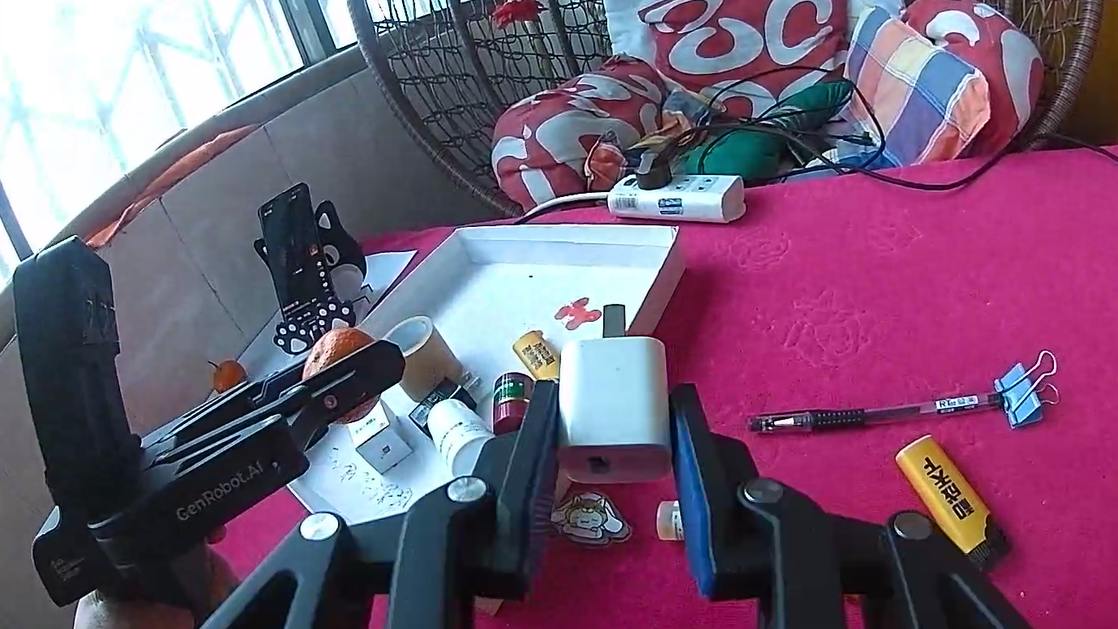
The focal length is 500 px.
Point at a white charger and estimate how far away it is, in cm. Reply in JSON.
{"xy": [612, 395], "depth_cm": 11.0}
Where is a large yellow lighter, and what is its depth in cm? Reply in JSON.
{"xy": [959, 512], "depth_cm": 16.6}
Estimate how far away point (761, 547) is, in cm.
6.7
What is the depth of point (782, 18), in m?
0.757
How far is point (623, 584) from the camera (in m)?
0.212
